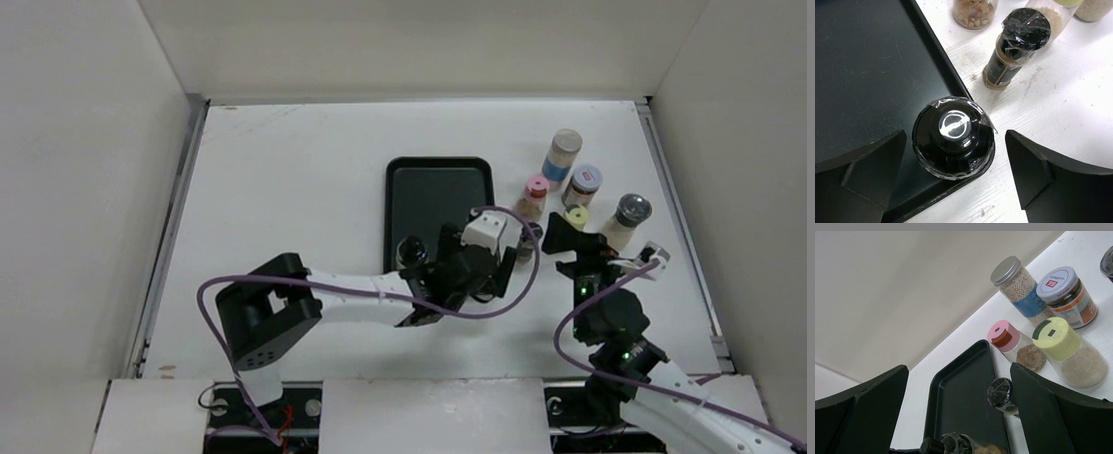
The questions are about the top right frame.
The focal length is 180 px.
**Question for the scene: gripper goes 20 centimetres ahead in its facing direction — is the black tray at pixel 861,69 still beyond it?**
no

**Would a move to the left bring the gripper in line with the black tray at pixel 861,69?**
yes

**The gripper tips — how far from the black-capped bottle at pixel 953,139 (centimeters)? Round it. Leave out the unit.**
3

